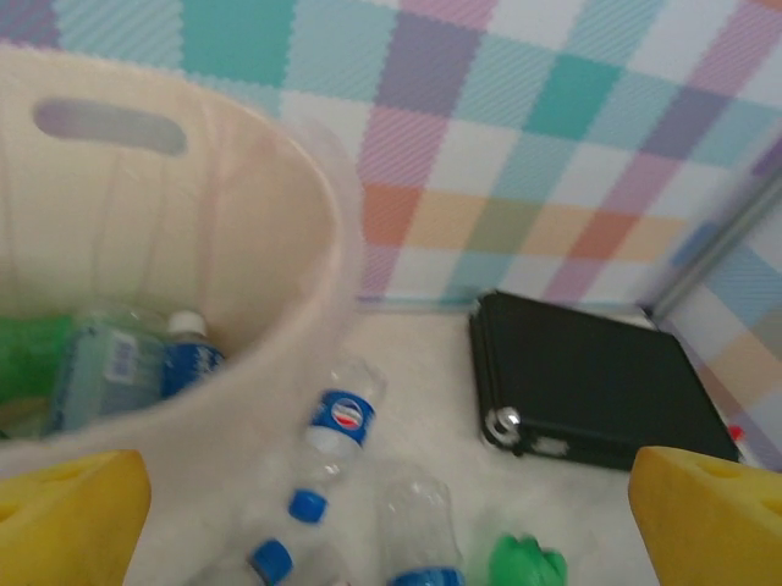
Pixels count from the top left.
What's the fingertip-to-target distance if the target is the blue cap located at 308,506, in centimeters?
approximately 34.3 cm
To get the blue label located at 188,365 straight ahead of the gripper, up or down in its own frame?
down
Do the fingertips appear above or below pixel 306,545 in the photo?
above
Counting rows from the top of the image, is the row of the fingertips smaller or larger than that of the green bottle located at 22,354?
larger
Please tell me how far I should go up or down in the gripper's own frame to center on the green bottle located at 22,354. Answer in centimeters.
down by 11.1 cm
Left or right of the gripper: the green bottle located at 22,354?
left
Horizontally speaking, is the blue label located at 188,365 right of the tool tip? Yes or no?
no
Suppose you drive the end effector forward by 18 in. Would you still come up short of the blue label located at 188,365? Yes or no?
no
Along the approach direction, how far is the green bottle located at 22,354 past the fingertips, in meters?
approximately 0.213 m
